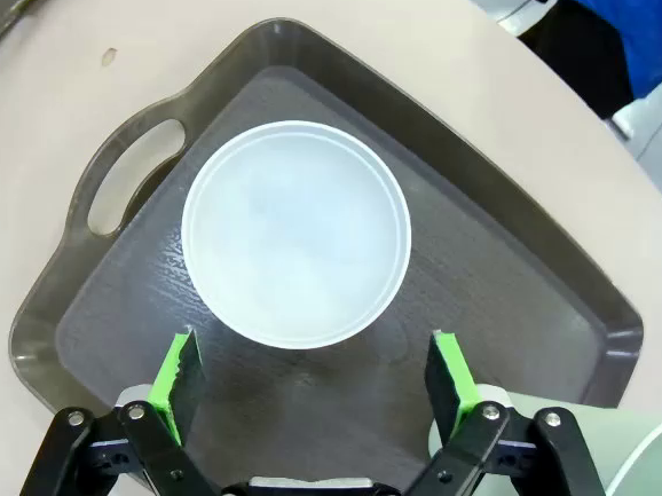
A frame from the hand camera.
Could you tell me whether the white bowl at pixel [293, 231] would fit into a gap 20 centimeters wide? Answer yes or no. yes
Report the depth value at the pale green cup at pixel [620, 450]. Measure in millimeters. roughly 98 millimeters
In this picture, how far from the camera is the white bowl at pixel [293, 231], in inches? roughly 10 inches
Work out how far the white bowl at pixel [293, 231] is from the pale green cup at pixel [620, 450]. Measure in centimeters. roughly 20 centimeters
